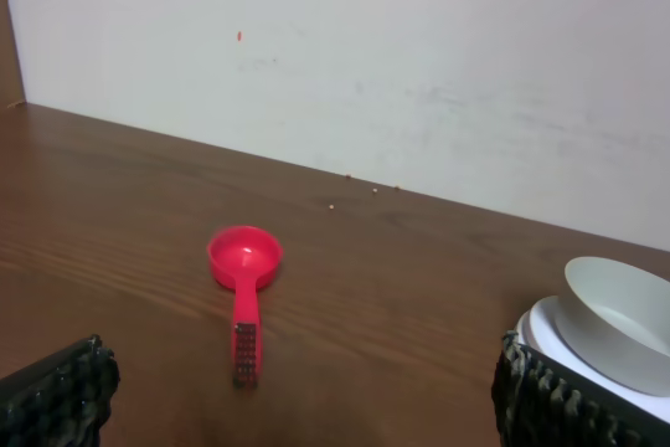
Measured against the bowl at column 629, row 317 and the scoop, the gripper tips sit closer to the scoop.
